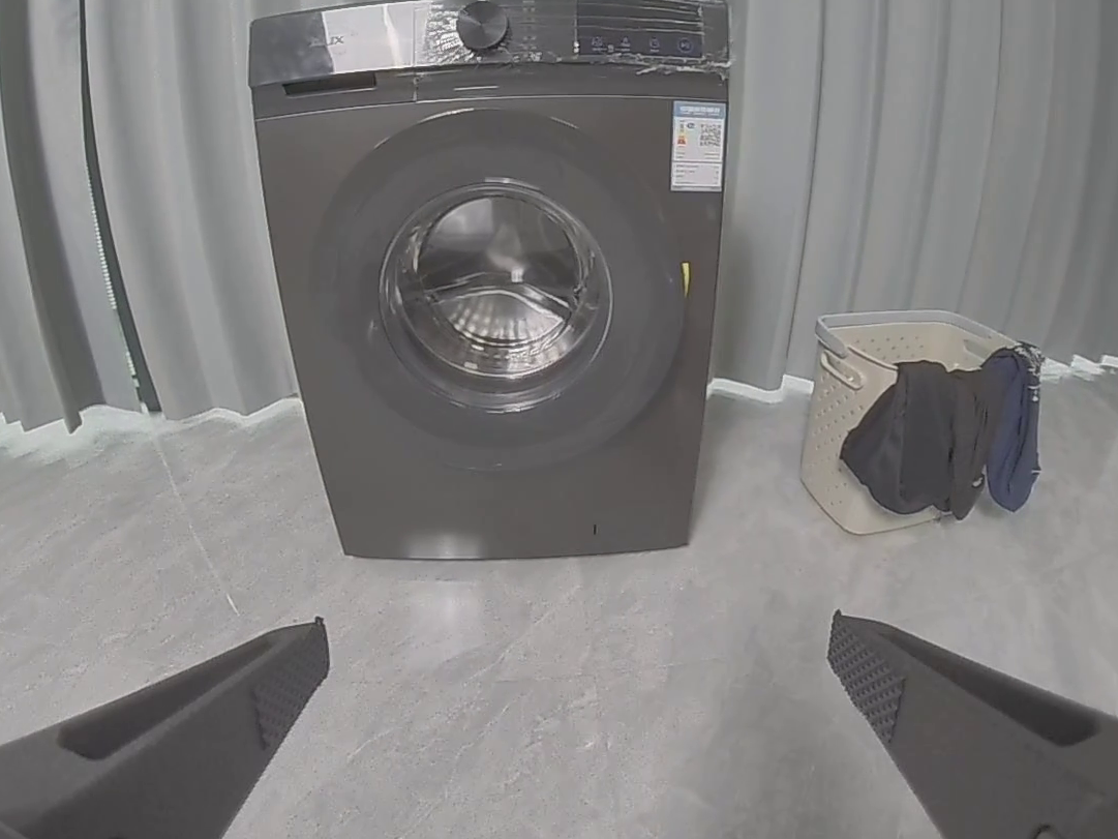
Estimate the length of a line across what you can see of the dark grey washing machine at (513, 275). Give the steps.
Physical size: about 58.3 cm
Endpoints: (277, 275), (717, 275)
Apparent size = 717 - 277 = 440 px
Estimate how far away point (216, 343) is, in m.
1.241
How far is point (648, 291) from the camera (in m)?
0.659
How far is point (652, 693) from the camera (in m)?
0.645
